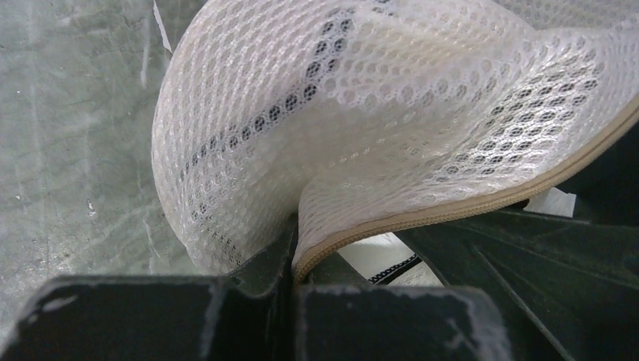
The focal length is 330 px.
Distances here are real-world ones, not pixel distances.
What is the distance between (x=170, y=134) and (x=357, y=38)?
2.58 inches

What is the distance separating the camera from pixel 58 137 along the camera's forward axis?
0.394 feet

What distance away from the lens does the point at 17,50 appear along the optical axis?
0.108 m

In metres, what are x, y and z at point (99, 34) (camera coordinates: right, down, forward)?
(-0.078, -0.053, 0.115)

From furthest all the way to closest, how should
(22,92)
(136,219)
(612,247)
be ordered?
1. (136,219)
2. (22,92)
3. (612,247)

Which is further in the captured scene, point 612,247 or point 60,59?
point 60,59

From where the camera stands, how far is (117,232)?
0.138 m

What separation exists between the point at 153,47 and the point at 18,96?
0.048m

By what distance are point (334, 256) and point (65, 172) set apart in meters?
0.110

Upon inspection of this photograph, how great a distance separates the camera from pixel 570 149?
0.284 feet

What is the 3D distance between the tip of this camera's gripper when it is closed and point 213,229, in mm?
46

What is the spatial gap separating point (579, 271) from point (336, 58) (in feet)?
0.279

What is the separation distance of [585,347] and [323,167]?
8.8 centimetres

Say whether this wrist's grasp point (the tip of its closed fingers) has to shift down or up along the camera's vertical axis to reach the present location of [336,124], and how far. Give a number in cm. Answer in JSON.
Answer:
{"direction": "up", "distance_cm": 3.5}

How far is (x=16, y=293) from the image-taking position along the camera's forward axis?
0.431ft

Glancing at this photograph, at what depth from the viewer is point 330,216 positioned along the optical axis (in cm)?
9.8

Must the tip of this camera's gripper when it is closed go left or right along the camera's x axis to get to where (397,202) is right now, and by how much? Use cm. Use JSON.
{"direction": "right", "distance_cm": 2.9}

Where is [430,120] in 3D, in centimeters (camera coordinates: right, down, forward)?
(3.2, -1.8, 9.3)

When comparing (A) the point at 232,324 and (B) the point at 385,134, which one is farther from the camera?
(B) the point at 385,134

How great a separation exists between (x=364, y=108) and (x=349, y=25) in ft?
0.073

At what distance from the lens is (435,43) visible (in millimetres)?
89

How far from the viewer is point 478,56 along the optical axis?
0.289ft

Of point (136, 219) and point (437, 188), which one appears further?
point (136, 219)

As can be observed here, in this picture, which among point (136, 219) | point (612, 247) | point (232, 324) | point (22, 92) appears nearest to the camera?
point (232, 324)

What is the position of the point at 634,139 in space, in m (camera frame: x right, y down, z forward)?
(0.136, -0.019, 0.139)

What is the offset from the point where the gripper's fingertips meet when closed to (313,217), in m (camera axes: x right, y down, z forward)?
(0.005, -0.006, -0.046)

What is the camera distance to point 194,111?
0.101 m
